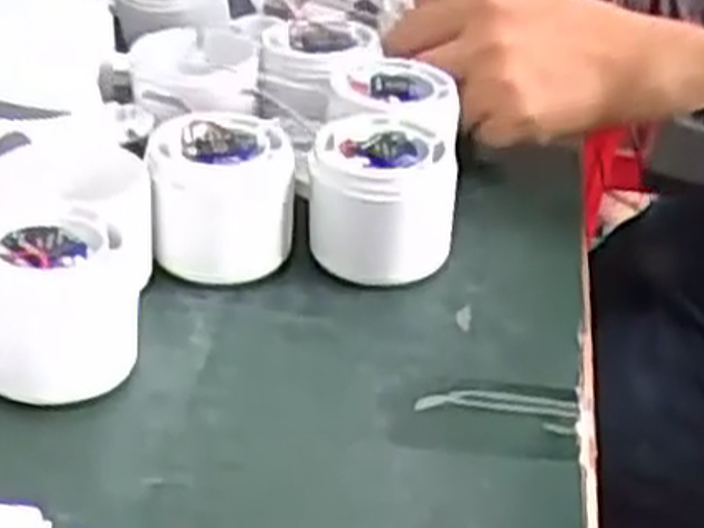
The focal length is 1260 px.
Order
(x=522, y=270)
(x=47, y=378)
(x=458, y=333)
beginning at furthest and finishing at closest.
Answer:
(x=522, y=270) → (x=458, y=333) → (x=47, y=378)

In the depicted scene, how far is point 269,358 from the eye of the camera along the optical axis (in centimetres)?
47.0

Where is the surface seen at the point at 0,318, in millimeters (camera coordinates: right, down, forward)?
(-115, 18, 417)

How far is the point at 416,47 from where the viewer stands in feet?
2.012

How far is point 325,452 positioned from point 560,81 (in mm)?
244

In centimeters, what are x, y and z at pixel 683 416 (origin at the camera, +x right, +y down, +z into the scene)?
(20.9, 9.6, 78.0)

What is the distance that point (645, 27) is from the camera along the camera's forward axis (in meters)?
0.585

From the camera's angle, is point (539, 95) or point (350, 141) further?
point (539, 95)

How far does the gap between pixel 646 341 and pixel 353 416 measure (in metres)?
0.405

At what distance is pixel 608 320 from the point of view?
0.830 m

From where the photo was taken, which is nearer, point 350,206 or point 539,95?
point 350,206

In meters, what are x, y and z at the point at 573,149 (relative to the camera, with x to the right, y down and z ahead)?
(0.108, -0.055, 0.615)

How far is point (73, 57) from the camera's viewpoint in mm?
544

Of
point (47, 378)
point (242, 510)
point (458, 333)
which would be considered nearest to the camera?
point (242, 510)

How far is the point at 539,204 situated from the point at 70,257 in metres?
0.269

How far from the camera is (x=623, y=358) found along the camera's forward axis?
0.791 metres

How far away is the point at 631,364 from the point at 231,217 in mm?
376

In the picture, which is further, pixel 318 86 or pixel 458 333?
pixel 318 86

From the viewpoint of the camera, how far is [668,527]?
790 mm

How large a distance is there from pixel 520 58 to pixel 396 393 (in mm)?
195

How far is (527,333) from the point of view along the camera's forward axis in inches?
19.82

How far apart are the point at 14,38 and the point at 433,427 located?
0.250 m

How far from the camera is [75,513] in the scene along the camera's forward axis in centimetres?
39.2
